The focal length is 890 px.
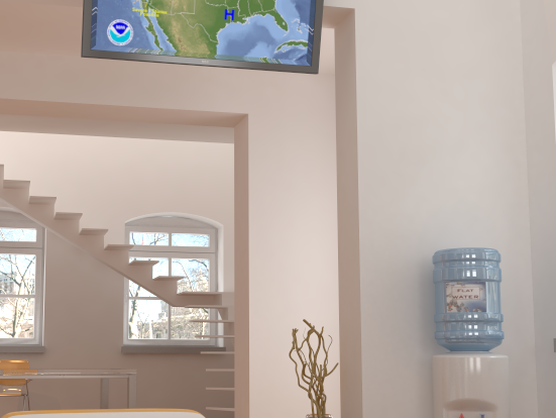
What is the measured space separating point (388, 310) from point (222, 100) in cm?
315

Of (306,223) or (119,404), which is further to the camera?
(119,404)

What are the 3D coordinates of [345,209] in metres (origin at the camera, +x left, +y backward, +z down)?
(-0.41, -5.56, 0.00)

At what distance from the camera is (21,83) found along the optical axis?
24.0 ft

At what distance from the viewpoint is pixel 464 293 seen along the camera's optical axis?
16.5ft

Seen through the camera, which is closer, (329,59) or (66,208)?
(329,59)

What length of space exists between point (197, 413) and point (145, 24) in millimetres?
2303

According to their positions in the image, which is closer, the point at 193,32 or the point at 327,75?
the point at 193,32

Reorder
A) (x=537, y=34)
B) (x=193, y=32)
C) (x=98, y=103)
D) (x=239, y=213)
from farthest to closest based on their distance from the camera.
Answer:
(x=239, y=213)
(x=98, y=103)
(x=537, y=34)
(x=193, y=32)

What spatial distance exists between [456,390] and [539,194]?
140 cm

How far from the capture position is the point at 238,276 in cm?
797

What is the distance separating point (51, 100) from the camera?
737 centimetres

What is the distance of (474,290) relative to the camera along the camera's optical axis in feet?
16.5

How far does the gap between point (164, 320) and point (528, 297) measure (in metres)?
8.53

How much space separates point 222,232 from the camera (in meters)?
11.8

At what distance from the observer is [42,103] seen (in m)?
7.42

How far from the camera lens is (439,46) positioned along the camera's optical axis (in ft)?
18.7

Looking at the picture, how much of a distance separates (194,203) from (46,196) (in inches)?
74.9

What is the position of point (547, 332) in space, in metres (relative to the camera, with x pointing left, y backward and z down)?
(-1.59, -5.44, 0.74)

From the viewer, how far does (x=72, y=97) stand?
24.4ft

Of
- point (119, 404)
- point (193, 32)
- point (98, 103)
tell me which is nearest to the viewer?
point (193, 32)

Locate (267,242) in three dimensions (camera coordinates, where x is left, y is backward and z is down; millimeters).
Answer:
(90, -7732, 292)

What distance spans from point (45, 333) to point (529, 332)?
691 centimetres
